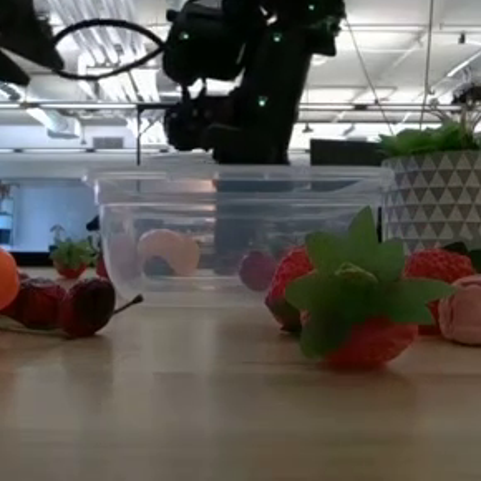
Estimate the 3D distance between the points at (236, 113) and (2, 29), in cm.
20.5
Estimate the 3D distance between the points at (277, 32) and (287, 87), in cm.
4.9
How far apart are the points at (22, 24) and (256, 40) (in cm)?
20.3
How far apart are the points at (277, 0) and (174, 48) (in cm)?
10.3
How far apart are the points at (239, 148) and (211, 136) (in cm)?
2.3
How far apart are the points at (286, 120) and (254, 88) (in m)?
0.039
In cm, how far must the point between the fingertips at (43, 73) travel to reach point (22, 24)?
6.6
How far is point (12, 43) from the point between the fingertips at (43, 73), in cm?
7.4
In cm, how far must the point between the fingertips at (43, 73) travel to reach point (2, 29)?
9.0
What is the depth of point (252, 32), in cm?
49.9
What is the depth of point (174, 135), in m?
0.487
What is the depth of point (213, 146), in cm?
40.6
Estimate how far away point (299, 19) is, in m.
0.499
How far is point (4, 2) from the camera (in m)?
0.394
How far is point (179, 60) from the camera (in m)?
0.511
